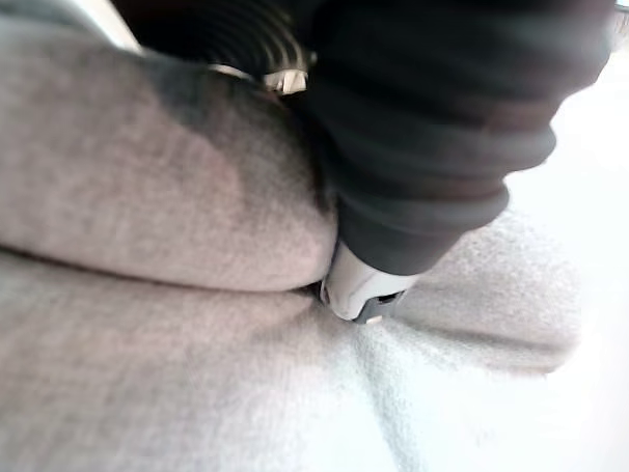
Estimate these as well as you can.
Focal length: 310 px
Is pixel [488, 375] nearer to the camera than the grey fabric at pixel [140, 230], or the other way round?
The grey fabric at pixel [140, 230]
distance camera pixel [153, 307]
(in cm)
7.0 cm
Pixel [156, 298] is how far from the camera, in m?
0.071 m
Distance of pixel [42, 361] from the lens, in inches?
2.4 in
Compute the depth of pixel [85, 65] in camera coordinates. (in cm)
6.2 cm
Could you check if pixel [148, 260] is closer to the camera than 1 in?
No
